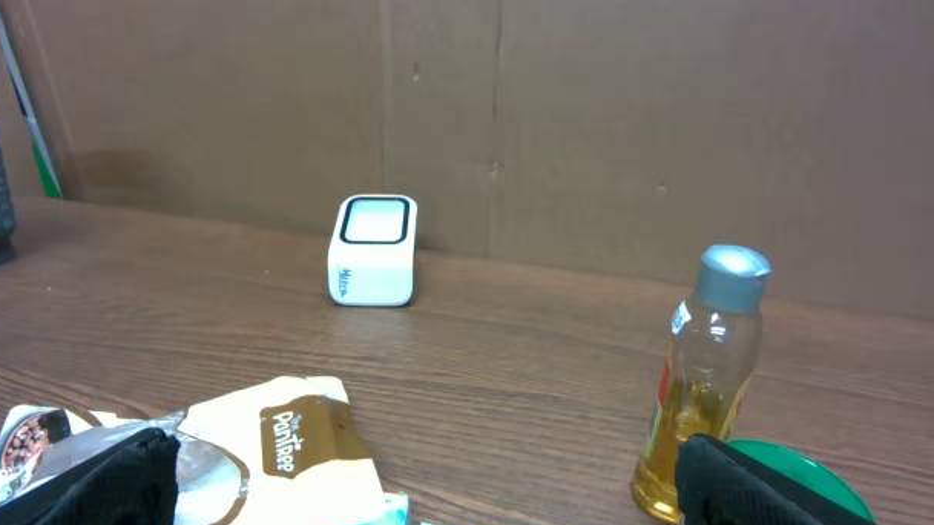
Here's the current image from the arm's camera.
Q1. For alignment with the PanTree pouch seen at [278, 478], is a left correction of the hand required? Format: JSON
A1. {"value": true}

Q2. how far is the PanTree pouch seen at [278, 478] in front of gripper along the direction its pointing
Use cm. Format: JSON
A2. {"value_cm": 14.0}

